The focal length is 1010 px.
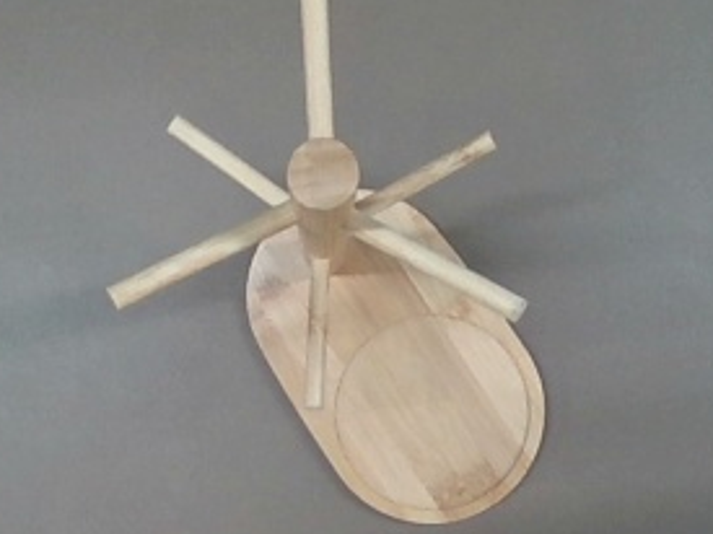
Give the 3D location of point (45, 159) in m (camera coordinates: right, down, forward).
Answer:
(-0.194, -0.066, 0.632)

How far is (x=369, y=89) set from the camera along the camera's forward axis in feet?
2.110

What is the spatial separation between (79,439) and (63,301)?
8.7 cm

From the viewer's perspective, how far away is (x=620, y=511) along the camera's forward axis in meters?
0.625

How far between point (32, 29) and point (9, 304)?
170 millimetres

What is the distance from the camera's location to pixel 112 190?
632 mm

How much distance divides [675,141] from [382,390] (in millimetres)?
237

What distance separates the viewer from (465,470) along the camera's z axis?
0.614 metres

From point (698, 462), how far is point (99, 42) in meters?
0.455

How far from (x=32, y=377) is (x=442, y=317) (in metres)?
0.258

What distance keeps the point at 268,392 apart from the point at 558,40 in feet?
0.920

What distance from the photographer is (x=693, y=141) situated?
0.647 meters

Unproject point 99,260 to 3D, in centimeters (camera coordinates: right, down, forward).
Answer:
(-16.0, -0.3, 62.7)

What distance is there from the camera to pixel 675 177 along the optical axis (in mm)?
645

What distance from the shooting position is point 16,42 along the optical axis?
2.093 ft

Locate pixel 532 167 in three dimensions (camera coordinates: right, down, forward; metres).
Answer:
(0.108, -0.059, 0.642)

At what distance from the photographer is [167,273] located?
1.222 ft

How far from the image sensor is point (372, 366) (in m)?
0.618
